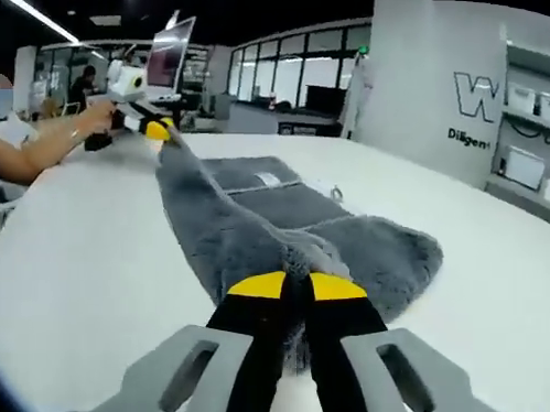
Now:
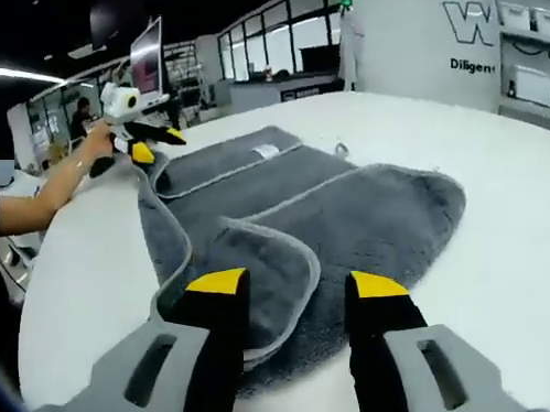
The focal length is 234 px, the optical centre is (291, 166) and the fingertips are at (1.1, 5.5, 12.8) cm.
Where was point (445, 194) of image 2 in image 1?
[427, 251]
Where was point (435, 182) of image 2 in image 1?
[421, 240]
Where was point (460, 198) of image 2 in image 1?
[438, 257]
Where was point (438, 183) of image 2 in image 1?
[423, 241]
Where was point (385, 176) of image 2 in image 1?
[377, 227]
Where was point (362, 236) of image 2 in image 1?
[353, 273]
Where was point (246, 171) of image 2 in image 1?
[248, 193]
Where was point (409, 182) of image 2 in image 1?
[397, 236]
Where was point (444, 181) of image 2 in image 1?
[428, 241]
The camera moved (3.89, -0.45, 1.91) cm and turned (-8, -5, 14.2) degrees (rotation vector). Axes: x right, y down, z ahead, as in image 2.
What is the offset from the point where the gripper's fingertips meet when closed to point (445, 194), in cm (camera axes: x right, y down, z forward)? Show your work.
Match in image 1: (427, 251)
Lens distortion: too large to triangulate
Depth: about 20.7 cm
Right of the camera: about 16.3 cm
Down from the camera: about 2.9 cm
From the fingertips = (right, down, depth) - fingertips = (16.3, 2.9, 20.7) - (1.1, 5.5, 12.8) = (15.2, -2.6, 7.9) cm
If I closed now, would that point be between the fingertips? no
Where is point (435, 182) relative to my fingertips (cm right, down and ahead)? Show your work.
Match in image 1: (421, 240)
Lens distortion: too large to triangulate
Depth: about 22.5 cm
Right of the camera: about 16.1 cm
Down from the camera: about 1.7 cm
From the fingertips = (right, down, depth) - fingertips = (16.1, 1.7, 22.5) - (1.1, 5.5, 12.8) = (15.0, -3.8, 9.7) cm
If I closed now, would that point be between the fingertips? no
